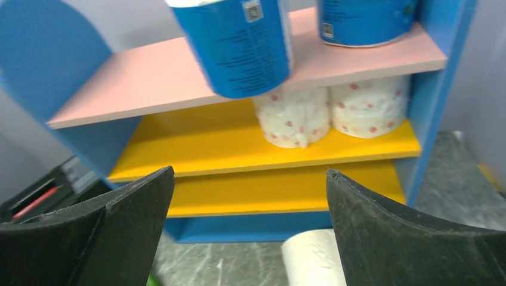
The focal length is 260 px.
Looking through the wrist camera, on which side of the gripper would you not find the blue-wrapped cylindrical paper towel roll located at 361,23: left or right?
Options: right | left
left
If the image were rotated a full 360 degrees, which side would the blue-wrapped cylindrical paper towel roll be on, left or right?
Options: left | right
right
To get rid of the part of the pink top board located at 148,81 with a single half-width crop, which side should I cut away, right or left?
Options: right | left
left
